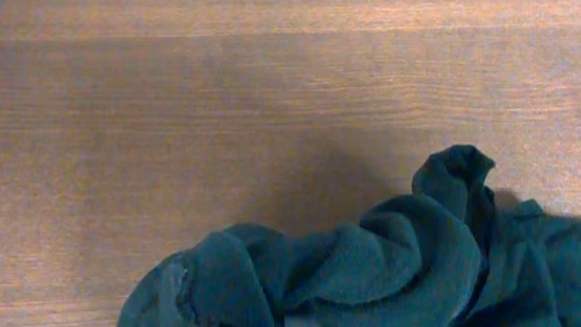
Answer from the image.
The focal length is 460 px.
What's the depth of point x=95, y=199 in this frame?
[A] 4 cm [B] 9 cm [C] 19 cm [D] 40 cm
D
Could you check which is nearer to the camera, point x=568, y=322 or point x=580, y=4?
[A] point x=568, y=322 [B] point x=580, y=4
A
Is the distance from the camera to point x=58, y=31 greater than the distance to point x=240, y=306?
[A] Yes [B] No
A
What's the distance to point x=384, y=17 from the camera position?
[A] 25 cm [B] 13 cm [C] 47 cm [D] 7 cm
C
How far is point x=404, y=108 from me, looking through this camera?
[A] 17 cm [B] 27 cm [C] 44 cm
C
